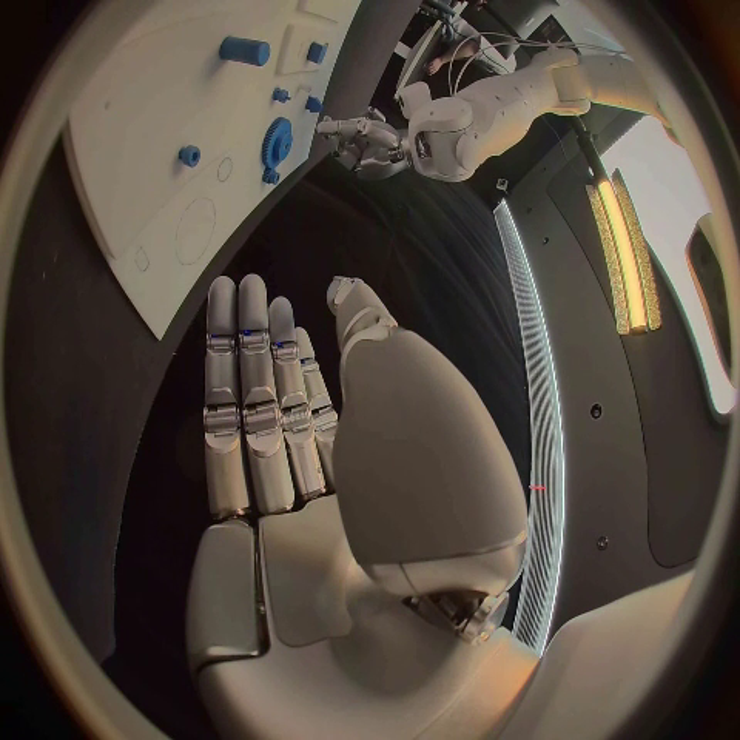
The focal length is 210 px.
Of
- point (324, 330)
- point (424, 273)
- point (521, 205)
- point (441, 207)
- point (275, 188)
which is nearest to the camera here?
point (275, 188)

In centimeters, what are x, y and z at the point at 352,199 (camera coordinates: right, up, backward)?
(-5.8, 63.3, -84.0)

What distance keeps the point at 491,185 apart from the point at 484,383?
3141 millimetres

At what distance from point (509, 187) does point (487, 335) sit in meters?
2.971

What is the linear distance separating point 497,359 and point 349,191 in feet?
3.558

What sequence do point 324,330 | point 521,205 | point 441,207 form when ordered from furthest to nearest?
1. point 521,205
2. point 441,207
3. point 324,330

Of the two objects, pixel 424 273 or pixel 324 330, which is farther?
pixel 424 273

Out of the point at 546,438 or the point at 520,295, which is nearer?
the point at 546,438

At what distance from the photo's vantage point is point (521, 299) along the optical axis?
158.2 centimetres

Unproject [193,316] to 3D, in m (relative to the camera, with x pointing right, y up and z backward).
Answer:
(-0.241, 0.060, -0.229)

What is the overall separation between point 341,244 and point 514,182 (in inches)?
139.23

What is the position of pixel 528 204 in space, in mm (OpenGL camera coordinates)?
(2203, 1795, -1944)

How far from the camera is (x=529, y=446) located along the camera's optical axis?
1.061m

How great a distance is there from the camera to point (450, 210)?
4.913ft

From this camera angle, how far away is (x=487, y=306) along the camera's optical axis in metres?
1.223

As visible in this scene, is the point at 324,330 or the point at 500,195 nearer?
the point at 324,330

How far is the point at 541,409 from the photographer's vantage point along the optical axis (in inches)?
43.10

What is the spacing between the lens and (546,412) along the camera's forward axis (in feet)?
3.482

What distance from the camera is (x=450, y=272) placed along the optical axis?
108.2 cm

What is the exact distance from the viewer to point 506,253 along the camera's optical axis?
1.998m

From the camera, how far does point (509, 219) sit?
219.0 cm

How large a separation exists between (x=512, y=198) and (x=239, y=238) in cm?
374.1

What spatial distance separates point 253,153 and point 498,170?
147.86 inches
